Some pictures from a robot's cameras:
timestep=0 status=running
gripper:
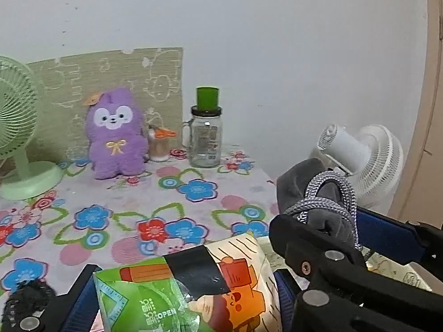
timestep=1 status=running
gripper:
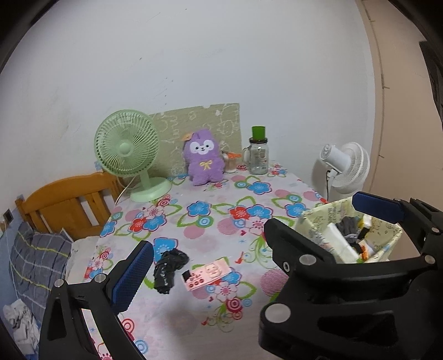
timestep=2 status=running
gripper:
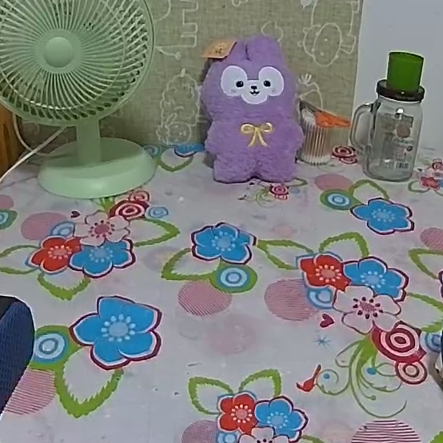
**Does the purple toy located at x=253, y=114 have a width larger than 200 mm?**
No

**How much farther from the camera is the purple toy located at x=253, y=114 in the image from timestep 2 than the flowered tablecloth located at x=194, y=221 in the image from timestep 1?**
235 mm

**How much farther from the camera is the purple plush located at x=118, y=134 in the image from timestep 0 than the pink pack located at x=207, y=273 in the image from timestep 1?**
297 mm

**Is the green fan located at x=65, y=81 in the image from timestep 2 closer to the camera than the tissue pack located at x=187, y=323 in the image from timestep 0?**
No

